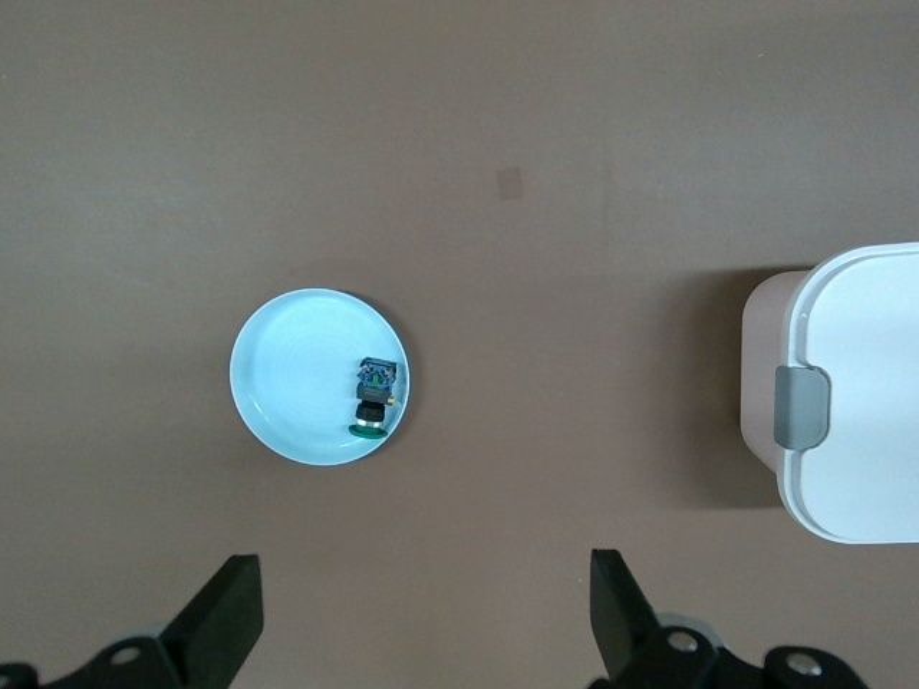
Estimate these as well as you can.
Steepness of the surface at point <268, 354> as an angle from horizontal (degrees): 3
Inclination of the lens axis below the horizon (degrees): 81
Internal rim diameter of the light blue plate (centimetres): 17.2
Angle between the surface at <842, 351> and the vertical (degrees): 88
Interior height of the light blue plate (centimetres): 1.5
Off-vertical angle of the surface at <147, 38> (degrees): 90
